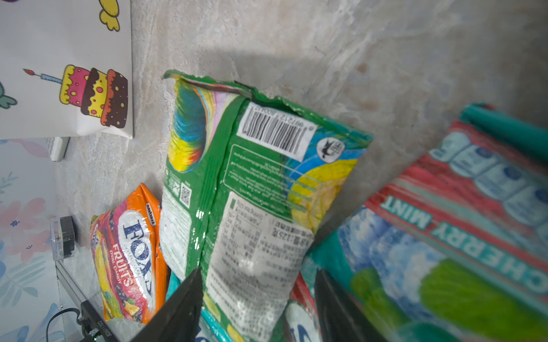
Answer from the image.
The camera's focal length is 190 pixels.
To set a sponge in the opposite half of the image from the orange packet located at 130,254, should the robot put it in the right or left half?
right
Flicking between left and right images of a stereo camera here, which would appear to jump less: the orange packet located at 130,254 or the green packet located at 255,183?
the orange packet
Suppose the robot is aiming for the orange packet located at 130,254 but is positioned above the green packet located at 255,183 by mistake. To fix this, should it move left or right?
left
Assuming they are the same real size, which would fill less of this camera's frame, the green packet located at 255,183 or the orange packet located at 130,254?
the orange packet
